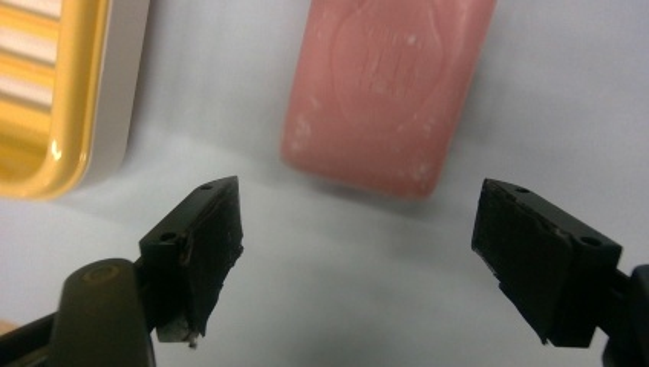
Prompt: Which is the far one, the spot at (360,181) or the spot at (185,251)?
Response: spot at (360,181)

Prompt: How far does the soap at (388,92) lie from the point of view of this shot? Measure in millimeters. No need to be exact. Digits only.
Response: 97

Prompt: What distance separates the spot at (57,61) from the camera? Measure in millimeters. No need to be exact. Digits only.
Response: 97

